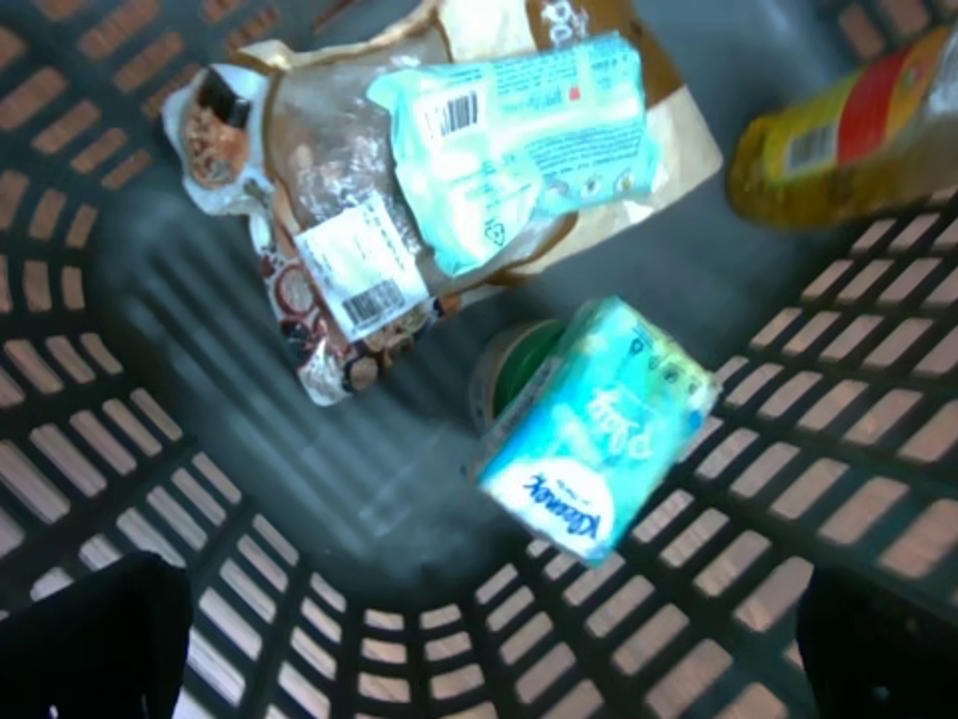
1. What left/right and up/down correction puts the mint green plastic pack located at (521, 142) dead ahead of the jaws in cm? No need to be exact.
1 cm right, 4 cm up
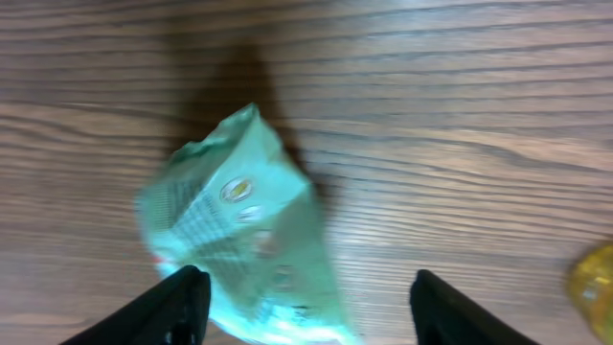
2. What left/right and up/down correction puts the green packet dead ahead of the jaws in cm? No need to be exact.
3 cm left, 1 cm up
